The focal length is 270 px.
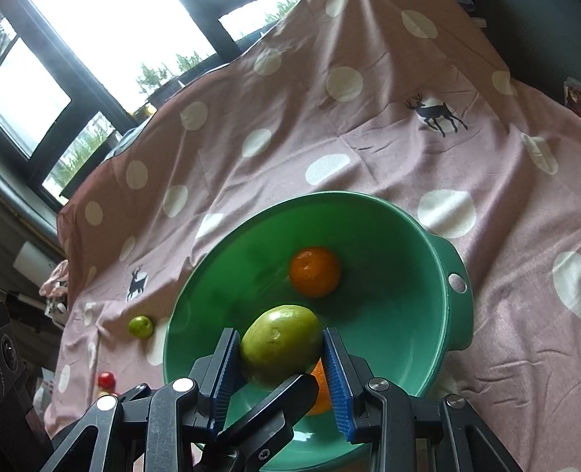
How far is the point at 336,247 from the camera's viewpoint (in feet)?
0.763

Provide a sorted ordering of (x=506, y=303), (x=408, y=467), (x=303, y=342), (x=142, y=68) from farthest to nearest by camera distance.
1. (x=142, y=68)
2. (x=506, y=303)
3. (x=303, y=342)
4. (x=408, y=467)

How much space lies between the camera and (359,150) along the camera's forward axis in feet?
1.186

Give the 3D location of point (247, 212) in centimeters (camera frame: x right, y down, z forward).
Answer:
(-6.2, -3.5, 38.6)

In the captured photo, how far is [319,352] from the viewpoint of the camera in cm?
10.5

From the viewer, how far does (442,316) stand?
0.360ft

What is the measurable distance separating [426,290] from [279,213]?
0.137m

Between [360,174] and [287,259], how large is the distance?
148 millimetres

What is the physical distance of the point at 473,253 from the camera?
0.189 metres

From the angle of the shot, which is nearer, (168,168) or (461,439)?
(461,439)

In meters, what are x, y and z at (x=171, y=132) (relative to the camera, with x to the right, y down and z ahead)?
(-0.265, -0.242, 0.528)

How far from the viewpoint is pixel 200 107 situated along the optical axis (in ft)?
1.696

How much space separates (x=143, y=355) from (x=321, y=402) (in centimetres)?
28.8

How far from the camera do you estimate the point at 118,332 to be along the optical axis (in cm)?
34.9

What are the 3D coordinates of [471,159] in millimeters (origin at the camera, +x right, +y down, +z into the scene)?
(228, -103, 269)

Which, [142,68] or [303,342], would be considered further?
[142,68]

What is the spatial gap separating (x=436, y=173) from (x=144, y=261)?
52.0 cm

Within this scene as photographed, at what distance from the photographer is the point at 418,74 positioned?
34.1 centimetres

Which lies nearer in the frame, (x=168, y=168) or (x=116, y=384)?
(x=116, y=384)

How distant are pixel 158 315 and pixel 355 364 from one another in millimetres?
336

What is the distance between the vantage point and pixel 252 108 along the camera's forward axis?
19.40 inches

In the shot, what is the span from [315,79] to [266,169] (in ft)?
0.669

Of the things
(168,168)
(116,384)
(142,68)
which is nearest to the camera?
(116,384)
